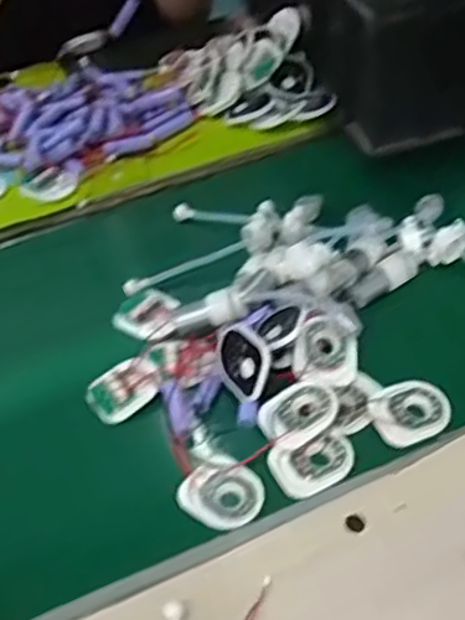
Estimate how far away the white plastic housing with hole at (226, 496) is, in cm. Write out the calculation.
Edges: (176, 496), (265, 496)
True size ≈ 6.3 cm
Size in the image = 265 - 176 = 89 px
Focal length ≈ 720 px
Depth = focal length · true size / size in the image = 720 · 6.3 / 89 = 51.0 cm
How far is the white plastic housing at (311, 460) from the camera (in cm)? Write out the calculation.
Edges: (272, 476), (355, 453)
True size ≈ 6.1 cm
Size in the image = √((355 - 272)² + (476 - 453)²) = 86 px
Depth = focal length · true size / size in the image = 720 · 6.1 / 86 = 51.1 cm
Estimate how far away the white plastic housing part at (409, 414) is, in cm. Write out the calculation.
Edges: (368, 412), (452, 412)
True size ≈ 6.2 cm
Size in the image = 452 - 368 = 84 px
Depth = focal length · true size / size in the image = 720 · 6.2 / 84 = 53.1 cm
